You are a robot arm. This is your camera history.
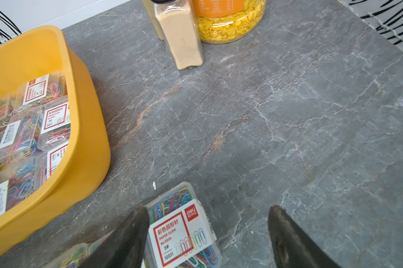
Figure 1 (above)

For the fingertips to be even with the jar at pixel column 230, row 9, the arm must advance 188 mm.
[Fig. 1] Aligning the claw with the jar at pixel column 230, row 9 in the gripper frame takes 27 mm to the right and 110 mm up.
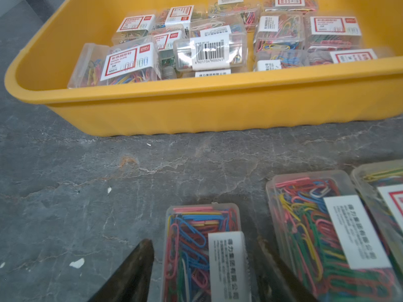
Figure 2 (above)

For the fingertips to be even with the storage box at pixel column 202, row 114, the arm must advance 67 mm.
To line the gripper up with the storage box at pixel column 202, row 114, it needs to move 2 mm to the left.
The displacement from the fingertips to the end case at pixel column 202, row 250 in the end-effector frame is 1 mm to the left, 6 mm down and 2 mm forward.
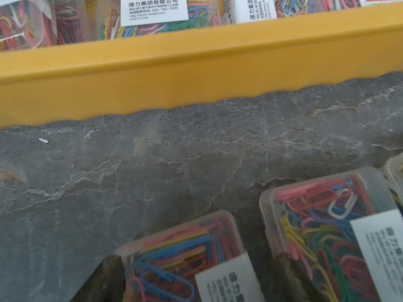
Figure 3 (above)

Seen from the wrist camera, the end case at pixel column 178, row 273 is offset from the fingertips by 8 mm to the left.
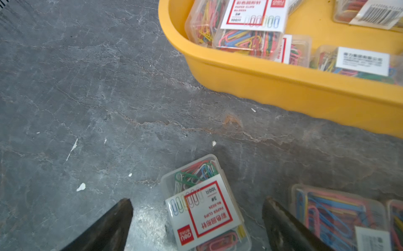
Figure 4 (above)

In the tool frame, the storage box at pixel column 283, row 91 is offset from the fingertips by 61 mm to the right, 63 mm up and 38 mm forward.
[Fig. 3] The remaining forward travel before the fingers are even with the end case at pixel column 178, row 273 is 6 mm.
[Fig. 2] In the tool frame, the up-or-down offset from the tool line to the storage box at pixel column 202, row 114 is 52 mm up.
